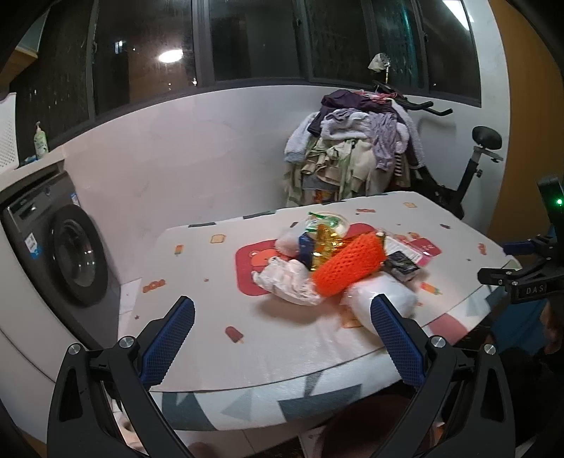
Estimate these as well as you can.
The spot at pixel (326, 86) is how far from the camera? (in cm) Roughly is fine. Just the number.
124
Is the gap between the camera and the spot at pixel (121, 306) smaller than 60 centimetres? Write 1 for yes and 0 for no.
0
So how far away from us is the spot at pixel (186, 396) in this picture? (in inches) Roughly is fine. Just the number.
9
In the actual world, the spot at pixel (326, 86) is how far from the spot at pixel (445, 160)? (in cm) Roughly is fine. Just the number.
100
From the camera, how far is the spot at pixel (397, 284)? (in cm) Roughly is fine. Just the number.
32
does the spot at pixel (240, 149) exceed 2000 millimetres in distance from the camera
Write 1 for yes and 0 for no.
0
